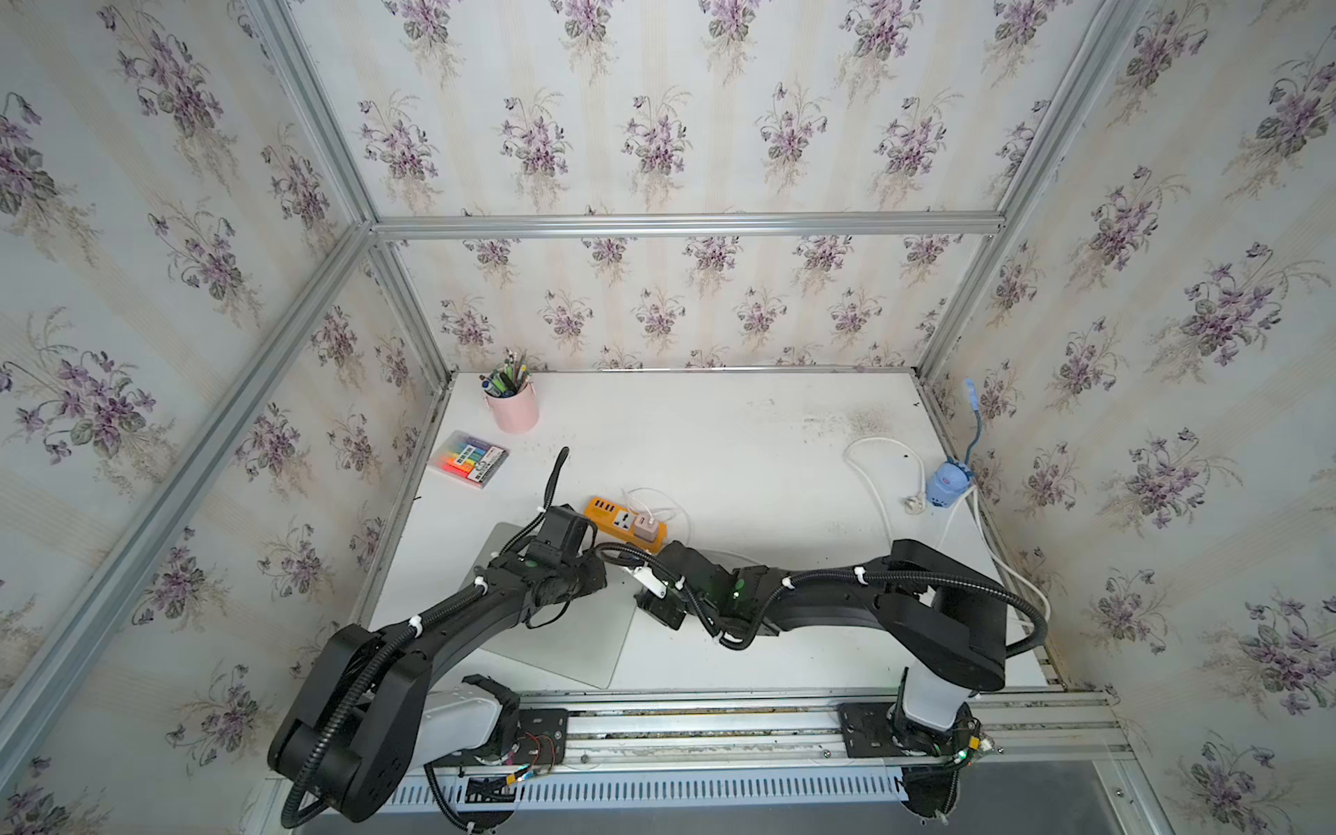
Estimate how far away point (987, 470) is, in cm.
105.5
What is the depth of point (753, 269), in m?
1.074
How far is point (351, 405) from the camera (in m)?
0.923
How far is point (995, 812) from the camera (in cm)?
68.9
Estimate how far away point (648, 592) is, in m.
0.768
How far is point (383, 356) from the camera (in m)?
1.026
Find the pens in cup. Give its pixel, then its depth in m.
(505, 383), 1.022 m
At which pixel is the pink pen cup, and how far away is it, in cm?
(519, 414), 106.2 cm
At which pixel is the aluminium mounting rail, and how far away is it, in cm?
(1051, 723), 76.7 cm
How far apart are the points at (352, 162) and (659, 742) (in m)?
1.055
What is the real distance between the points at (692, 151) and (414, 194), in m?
0.508
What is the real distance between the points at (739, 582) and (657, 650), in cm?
25.3
